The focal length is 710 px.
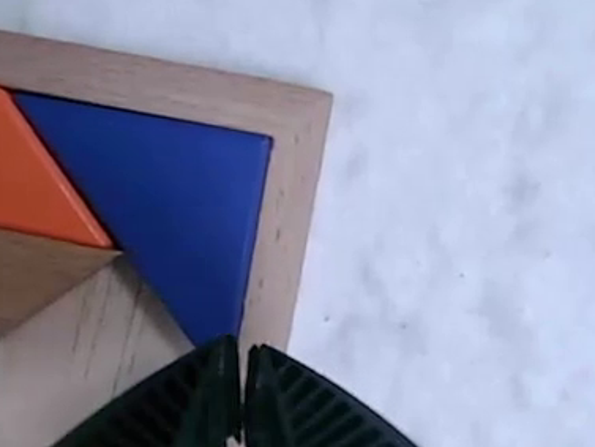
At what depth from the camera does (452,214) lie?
148mm

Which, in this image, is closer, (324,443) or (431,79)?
(324,443)

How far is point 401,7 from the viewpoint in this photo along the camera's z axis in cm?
14.5

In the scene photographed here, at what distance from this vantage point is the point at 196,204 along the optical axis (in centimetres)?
13.6

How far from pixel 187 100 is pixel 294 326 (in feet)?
0.165

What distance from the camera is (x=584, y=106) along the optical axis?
14.8cm

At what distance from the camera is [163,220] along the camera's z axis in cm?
13.6

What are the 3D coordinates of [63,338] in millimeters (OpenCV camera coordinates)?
(-48, 24, 145)

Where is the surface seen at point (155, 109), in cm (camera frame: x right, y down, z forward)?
(-2.7, -2.2, 13.5)

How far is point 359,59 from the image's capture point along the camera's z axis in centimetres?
14.5

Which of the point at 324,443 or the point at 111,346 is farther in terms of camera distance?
the point at 111,346

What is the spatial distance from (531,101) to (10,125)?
0.102m

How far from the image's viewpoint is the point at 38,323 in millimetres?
144

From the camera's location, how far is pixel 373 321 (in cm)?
14.8

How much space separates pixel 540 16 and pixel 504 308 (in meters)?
0.059

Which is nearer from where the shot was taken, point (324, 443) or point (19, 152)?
point (324, 443)

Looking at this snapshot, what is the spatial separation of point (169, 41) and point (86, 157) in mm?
29

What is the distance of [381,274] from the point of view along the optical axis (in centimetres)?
14.7

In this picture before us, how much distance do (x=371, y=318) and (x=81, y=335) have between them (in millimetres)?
60

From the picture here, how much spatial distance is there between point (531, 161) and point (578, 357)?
42mm

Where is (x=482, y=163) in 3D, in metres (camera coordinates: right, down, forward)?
(0.038, -0.012, 0.147)
